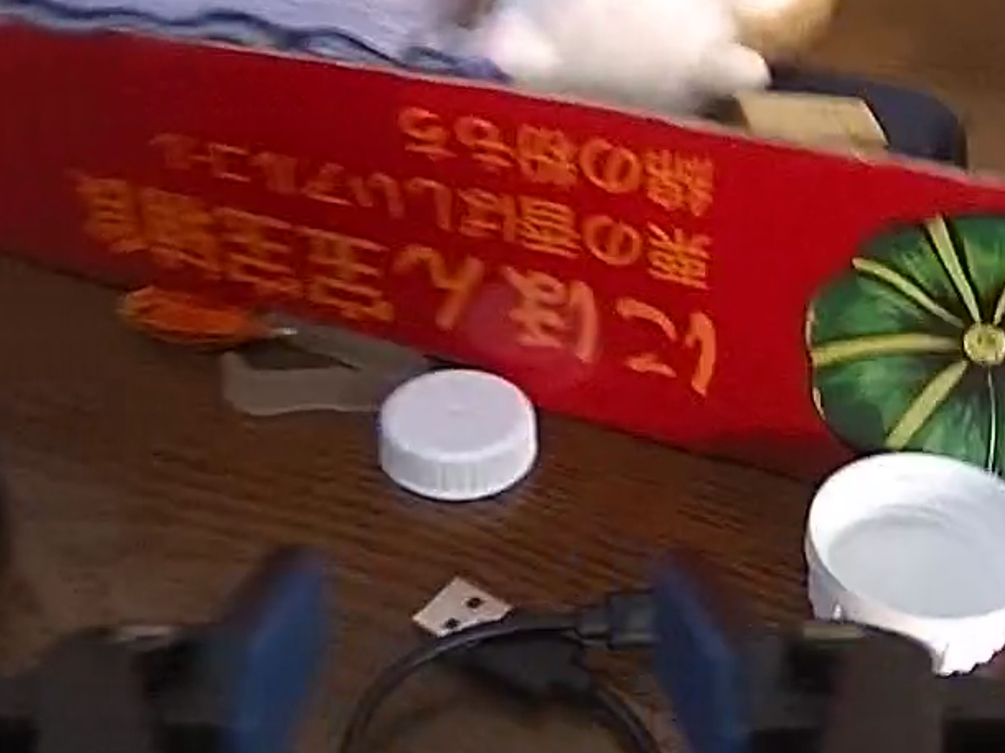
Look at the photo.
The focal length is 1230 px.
Taking horizontal pixel position as a number rising toward the right, does the smaller white cap near column 457, row 435 score lower than the white ribbed bottle cap near column 925, row 552? yes
Suppose the image is a map with north at the bottom. Is the white ribbed bottle cap near column 925, row 552 north of the smaller white cap near column 457, row 435? yes
Cropping slivers off the image's lower edge, which object is lost sooner, the white ribbed bottle cap near column 925, row 552 or the smaller white cap near column 457, row 435? the white ribbed bottle cap
